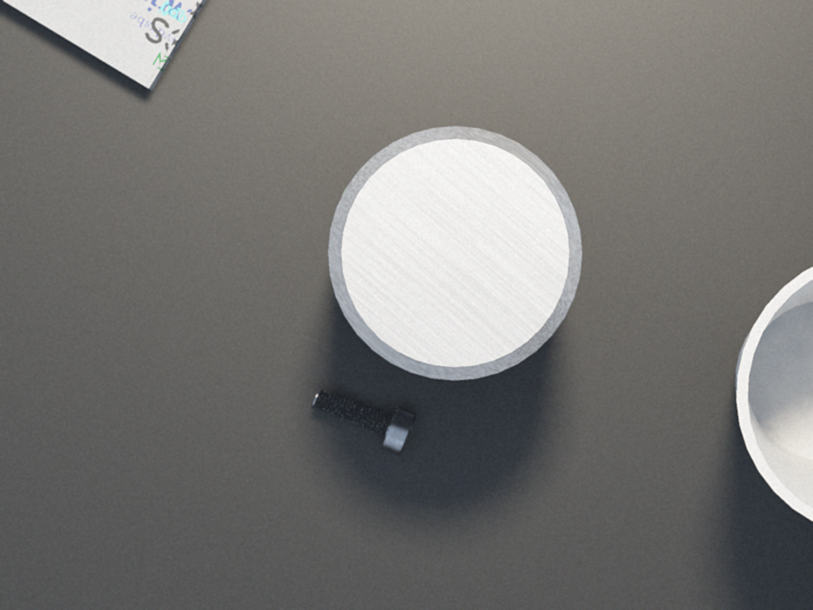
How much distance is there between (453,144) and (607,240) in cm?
12.5

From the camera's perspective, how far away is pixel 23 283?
3.091 ft

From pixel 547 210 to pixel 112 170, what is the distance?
0.177 m

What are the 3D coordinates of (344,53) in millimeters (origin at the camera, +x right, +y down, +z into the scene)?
(-20, -82, 941)

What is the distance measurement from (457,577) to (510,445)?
4.6 cm

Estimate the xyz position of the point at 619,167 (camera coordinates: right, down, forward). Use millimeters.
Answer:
(70, -45, 941)

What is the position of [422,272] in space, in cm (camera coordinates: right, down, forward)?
(0.5, -0.9, 83.2)

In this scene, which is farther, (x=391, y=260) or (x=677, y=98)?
(x=677, y=98)

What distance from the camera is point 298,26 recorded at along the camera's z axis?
94.1 cm

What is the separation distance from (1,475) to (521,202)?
21.8 centimetres

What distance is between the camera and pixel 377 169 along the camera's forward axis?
832 millimetres

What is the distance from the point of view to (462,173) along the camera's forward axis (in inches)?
32.74

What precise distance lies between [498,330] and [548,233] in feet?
0.103

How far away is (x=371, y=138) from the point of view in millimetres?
941

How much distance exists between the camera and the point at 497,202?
0.832 meters

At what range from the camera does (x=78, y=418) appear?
0.942m

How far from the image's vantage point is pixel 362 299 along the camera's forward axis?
83.2 centimetres

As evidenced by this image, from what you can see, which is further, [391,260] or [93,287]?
[93,287]

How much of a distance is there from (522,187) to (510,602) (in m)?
0.172

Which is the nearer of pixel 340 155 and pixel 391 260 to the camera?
pixel 391 260

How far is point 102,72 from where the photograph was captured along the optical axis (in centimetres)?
94.1
